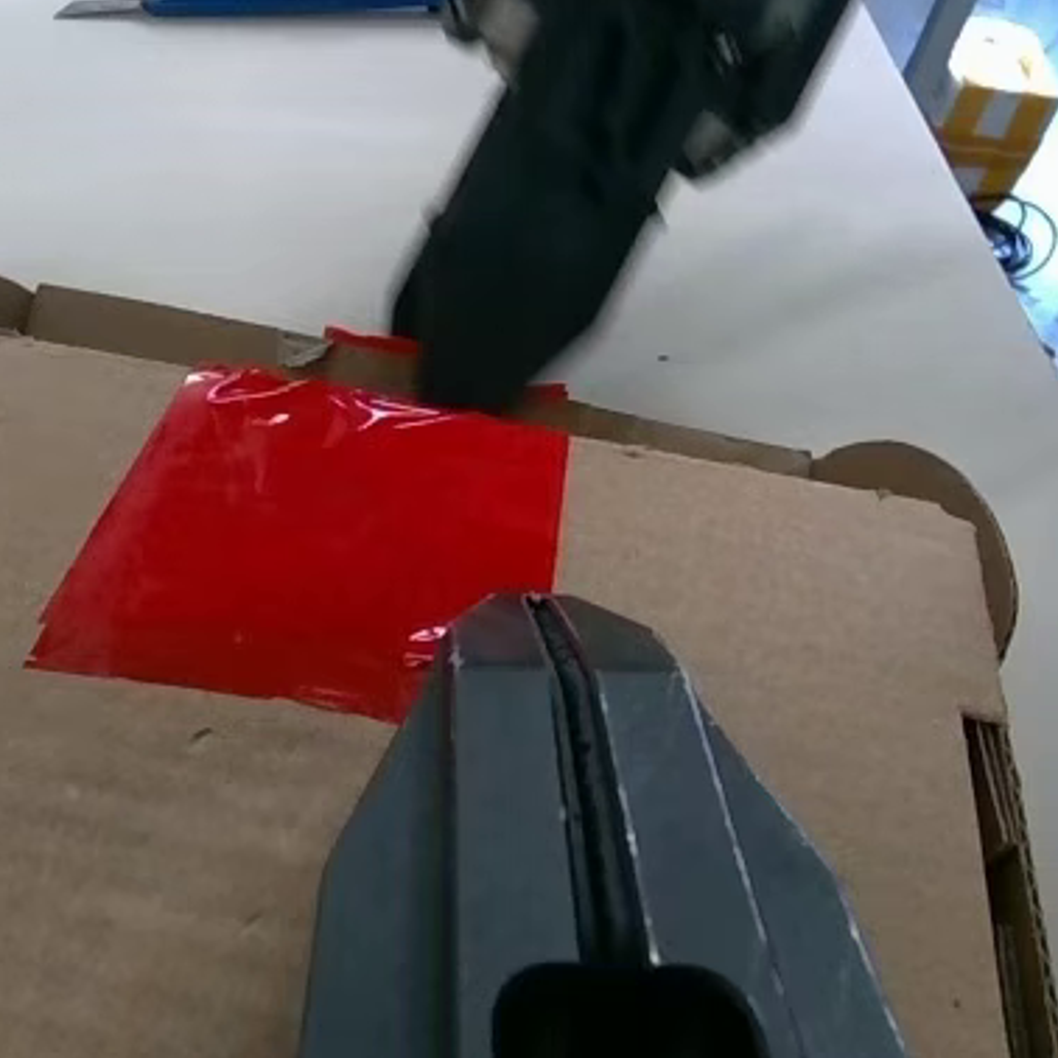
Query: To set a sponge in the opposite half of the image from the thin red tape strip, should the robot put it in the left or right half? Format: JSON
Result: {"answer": "right"}
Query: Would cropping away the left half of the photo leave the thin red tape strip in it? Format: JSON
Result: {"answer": "no"}
